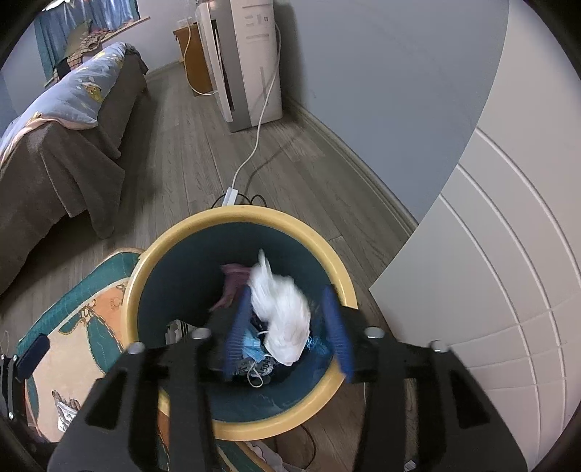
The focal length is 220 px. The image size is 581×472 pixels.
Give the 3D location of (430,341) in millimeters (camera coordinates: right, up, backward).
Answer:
(232, -169, -280)

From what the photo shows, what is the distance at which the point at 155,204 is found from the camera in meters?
0.651

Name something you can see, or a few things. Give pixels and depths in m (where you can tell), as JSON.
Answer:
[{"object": "waste bin", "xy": [308, 236], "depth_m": 0.244}, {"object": "white tissue", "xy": [281, 316]}]

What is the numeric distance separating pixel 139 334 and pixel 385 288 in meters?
0.402

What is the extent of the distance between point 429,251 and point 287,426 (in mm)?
251

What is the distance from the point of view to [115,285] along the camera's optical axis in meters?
0.247

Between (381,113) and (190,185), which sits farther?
(190,185)

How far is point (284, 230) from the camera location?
25.7cm

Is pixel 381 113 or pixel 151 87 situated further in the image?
pixel 151 87

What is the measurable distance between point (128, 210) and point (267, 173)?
51.9 centimetres

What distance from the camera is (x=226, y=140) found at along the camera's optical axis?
80.1 cm

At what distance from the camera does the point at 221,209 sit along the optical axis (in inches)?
10.53

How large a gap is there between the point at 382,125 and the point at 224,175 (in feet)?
1.634

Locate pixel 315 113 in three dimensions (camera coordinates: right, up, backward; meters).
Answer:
(0.101, 0.441, -0.703)

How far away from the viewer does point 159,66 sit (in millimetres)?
1846

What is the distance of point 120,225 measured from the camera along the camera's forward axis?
0.618 metres

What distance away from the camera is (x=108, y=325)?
0.216 m

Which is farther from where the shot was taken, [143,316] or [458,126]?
[458,126]
